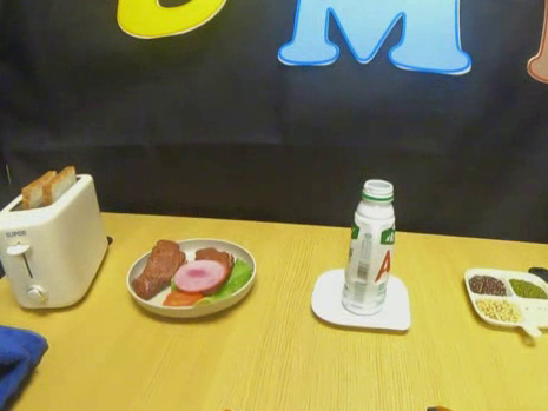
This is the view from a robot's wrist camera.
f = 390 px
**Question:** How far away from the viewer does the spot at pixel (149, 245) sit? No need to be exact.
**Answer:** 74 centimeters

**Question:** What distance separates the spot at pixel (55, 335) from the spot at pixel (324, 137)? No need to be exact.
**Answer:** 61 centimeters

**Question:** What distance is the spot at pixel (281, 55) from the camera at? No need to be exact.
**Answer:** 70 centimeters

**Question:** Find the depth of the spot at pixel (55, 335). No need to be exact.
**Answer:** 47 centimeters

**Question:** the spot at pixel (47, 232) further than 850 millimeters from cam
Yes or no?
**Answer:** no

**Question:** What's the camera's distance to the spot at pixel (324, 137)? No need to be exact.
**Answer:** 74 centimeters

